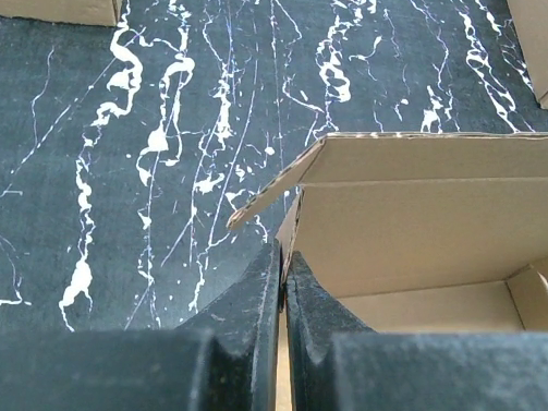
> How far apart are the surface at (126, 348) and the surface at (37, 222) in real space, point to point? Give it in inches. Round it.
10in.
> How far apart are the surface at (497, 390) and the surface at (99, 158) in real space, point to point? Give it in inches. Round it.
12in.
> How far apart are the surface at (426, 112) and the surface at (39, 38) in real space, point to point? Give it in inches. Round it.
12in.
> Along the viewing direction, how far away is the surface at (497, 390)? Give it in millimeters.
30mm.
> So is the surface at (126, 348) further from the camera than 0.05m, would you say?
No.
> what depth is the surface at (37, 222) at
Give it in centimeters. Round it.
26cm.
